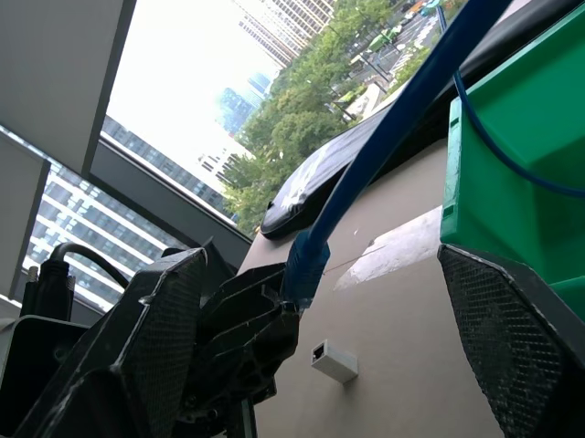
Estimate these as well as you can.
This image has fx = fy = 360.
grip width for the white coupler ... 2.5 centimeters
